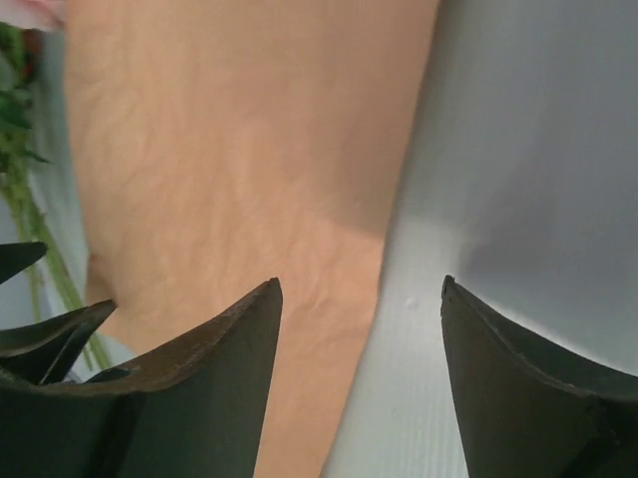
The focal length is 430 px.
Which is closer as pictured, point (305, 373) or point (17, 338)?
point (305, 373)

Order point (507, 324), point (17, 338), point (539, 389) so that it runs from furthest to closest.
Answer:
point (17, 338)
point (507, 324)
point (539, 389)

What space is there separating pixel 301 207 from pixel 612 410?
15.0 cm

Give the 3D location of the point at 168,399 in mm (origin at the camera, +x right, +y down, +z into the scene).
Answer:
(-22, 23, 66)

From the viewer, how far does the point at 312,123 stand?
168 mm

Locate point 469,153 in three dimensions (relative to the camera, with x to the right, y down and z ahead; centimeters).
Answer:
(4.6, -2.6, 12.6)

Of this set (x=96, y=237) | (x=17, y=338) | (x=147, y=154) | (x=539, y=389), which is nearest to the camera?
(x=539, y=389)

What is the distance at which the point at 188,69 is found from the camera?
8.57 inches

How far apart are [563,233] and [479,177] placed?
0.029 m

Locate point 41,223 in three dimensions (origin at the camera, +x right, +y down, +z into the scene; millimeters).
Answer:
(-268, -15, 448)

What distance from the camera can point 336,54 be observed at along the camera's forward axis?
152mm

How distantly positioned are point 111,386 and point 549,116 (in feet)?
0.373

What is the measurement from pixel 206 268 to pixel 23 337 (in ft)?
0.474

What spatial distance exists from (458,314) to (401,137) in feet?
0.199

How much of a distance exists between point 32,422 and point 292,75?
15.0 cm

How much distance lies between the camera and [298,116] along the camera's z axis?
173mm

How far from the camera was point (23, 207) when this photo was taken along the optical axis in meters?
0.434

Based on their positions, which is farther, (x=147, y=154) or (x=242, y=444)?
(x=147, y=154)

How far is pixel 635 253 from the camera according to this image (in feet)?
0.335

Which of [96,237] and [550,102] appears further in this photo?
[96,237]

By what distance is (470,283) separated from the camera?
0.137m

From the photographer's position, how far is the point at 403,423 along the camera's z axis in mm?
178

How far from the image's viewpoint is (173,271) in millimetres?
289
